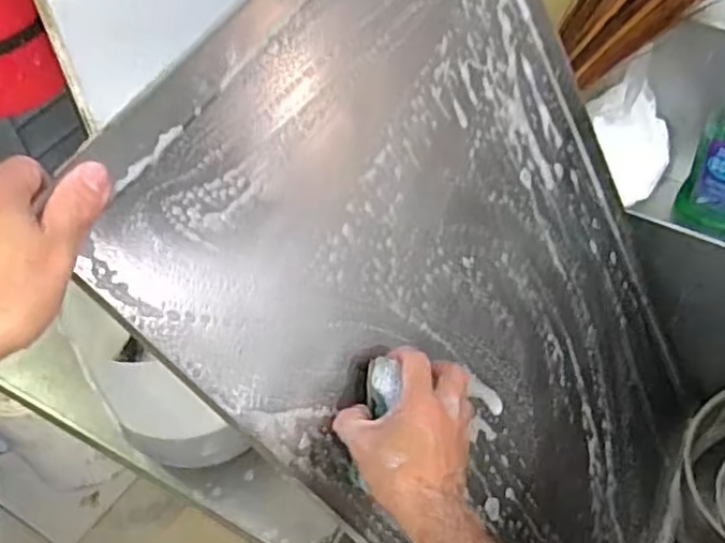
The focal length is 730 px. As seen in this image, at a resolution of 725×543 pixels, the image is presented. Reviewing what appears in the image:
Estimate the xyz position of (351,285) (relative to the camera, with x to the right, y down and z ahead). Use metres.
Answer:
(-0.008, 0.012, 0.526)

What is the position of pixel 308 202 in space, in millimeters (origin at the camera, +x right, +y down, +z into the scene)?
(-36, -43, 504)

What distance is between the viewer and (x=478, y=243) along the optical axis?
2.064 feet

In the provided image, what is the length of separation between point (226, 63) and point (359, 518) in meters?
0.31

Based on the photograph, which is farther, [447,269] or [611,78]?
[611,78]

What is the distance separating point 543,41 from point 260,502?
1.588 ft

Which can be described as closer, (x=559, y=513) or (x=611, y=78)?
(x=559, y=513)

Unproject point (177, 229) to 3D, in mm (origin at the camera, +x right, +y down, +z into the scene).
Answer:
(-110, -23, 445)

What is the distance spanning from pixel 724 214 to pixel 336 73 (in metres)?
0.49

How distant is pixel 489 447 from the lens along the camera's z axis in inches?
24.60

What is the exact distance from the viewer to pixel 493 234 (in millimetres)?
644

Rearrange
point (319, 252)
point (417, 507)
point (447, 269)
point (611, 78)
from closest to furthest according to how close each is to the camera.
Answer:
point (417, 507), point (319, 252), point (447, 269), point (611, 78)

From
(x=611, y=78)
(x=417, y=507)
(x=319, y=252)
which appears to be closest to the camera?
(x=417, y=507)

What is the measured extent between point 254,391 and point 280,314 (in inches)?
2.14

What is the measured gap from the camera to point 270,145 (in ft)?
1.60

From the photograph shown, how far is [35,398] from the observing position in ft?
2.25

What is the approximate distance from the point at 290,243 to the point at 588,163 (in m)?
0.39

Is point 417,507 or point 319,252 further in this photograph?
point 319,252

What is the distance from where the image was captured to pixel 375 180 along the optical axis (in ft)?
1.79

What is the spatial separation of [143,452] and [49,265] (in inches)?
13.14

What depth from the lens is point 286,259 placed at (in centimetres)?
49.0

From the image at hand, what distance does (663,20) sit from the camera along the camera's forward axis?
2.204 ft

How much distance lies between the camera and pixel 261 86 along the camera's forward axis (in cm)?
48.7
